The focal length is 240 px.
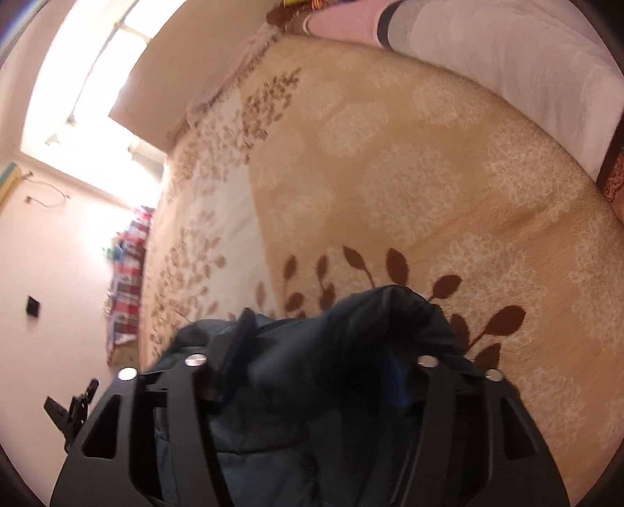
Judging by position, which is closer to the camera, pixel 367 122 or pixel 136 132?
pixel 367 122

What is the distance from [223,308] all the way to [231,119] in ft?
2.016

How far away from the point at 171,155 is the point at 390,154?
1478 mm

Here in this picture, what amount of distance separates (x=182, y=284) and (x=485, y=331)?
0.540 m

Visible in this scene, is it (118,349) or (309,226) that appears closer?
(309,226)

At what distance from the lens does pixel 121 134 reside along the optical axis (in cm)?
221.8

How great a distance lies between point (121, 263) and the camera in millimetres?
1362

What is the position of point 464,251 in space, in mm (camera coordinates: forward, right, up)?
(169, 124, 5)

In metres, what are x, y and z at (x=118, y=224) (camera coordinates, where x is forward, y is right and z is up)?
(1.927, -2.037, 0.350)

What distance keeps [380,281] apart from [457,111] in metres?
0.210

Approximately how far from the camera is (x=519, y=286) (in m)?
0.132

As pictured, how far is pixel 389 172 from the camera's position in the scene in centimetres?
23.5

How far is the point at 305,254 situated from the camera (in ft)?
0.906

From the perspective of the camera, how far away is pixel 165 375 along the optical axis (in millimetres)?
65

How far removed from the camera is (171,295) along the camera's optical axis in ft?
1.707

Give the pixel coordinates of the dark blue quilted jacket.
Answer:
[312, 390]

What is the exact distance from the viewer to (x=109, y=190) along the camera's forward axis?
1971 mm
